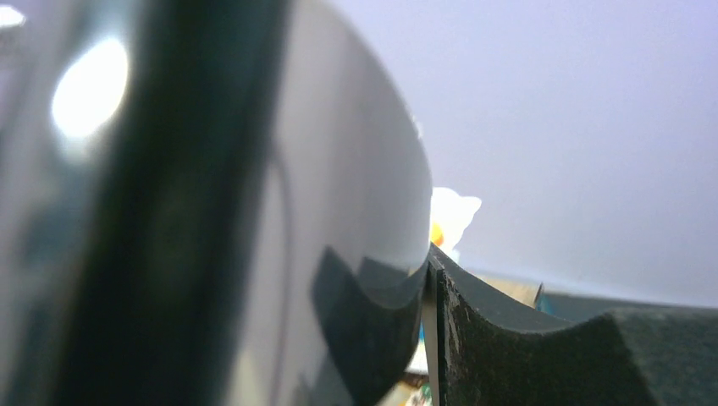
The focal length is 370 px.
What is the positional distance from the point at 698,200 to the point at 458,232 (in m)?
0.44

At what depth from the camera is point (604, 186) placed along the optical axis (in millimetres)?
566

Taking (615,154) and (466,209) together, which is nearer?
(466,209)

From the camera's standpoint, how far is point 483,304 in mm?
83

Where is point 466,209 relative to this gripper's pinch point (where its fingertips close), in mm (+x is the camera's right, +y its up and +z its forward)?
(111, 15, 248)

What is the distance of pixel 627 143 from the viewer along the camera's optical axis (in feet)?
1.72

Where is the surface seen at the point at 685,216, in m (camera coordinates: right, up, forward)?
(0.488, -0.010, 0.555)

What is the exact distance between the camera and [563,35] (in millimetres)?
482

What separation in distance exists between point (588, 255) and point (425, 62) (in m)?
0.43

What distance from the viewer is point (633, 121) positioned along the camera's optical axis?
20.01 inches

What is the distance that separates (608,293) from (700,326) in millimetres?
758

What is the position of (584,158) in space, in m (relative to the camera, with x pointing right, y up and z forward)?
(0.331, 0.077, 0.553)

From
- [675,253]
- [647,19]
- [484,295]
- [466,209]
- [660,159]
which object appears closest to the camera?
[484,295]

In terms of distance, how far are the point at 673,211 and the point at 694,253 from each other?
0.09m

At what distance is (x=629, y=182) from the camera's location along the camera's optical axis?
0.55m

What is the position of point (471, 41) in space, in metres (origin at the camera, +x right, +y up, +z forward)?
(0.148, 0.238, 0.515)

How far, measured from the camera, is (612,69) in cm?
48.5

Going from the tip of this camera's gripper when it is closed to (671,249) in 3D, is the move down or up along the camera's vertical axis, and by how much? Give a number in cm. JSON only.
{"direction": "down", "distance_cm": 4.9}

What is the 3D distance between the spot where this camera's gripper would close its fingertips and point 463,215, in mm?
260

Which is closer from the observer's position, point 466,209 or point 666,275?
point 466,209

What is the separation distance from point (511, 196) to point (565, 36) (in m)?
0.25

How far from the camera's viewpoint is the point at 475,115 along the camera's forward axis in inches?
22.20

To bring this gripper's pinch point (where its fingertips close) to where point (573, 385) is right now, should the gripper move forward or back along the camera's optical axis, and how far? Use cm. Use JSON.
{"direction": "back", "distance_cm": 11.6}

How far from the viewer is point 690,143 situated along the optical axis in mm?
503

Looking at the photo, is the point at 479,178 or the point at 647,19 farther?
the point at 479,178

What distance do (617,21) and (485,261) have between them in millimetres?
425

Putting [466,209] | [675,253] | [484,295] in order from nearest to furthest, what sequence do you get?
[484,295] < [466,209] < [675,253]
